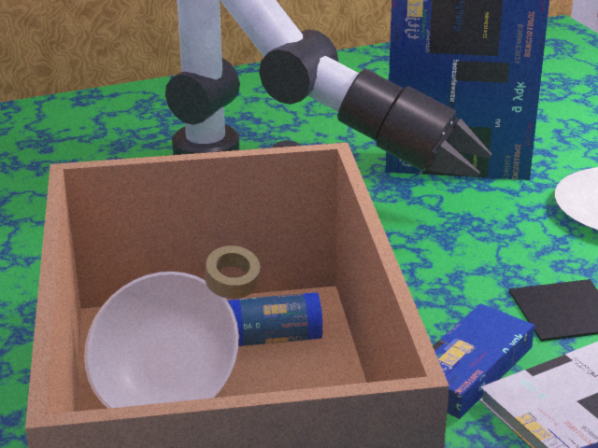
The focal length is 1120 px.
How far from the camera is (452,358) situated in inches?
41.96

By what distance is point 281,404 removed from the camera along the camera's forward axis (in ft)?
2.607

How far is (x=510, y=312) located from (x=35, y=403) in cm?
56.5

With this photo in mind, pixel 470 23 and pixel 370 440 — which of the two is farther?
pixel 470 23

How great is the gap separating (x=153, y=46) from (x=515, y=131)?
0.596 m

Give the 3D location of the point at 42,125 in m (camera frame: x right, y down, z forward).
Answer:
(-0.363, -0.139, 1.586)

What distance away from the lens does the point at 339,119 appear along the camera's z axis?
4.286ft

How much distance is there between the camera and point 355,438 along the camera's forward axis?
32.32 inches

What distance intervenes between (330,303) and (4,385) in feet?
1.129

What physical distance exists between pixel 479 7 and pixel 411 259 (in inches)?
12.36

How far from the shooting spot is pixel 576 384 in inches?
41.43

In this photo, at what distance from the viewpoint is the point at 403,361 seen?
89.9 cm

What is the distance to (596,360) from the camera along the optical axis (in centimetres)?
108.3

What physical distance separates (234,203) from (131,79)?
2.061 ft

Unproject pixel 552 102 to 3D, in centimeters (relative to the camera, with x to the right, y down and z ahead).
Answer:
(37.1, -17.8, 164.1)

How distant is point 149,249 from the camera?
116.4cm

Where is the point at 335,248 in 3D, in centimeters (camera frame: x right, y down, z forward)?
(3.9, 2.6, 119.8)

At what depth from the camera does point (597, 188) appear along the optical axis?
1402 mm

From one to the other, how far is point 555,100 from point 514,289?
1.715ft
